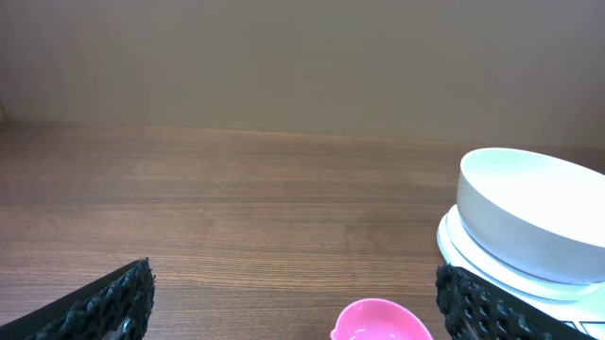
Lateral offset direction of the scale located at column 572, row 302 relative to the TCP: left or right?
(A) right
(B) left
Answer: (A) right
How much lateral travel brings the tool tip in line with the deep round white bowl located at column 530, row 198?
(A) 27 centimeters to the left
(B) 27 centimeters to the right
Answer: (B) 27 centimeters to the right
How far forward of the tool tip is the pink scoop, along the tool axis?
(A) 7 centimeters
(B) 10 centimeters
Answer: (B) 10 centimeters
What left/right and up/down correction puts the pink scoop dead ahead of the jaws?
(A) 6 centimeters to the right, 15 centimeters down
(B) 6 centimeters to the left, 15 centimeters up
(C) 6 centimeters to the left, 15 centimeters down
(D) 6 centimeters to the right, 15 centimeters up
Answer: (A) 6 centimeters to the right, 15 centimeters down
State the up/down offset of the scale from the gripper's pointing line in the gripper frame.
(A) 16 centimeters up
(B) 16 centimeters down
Answer: (B) 16 centimeters down
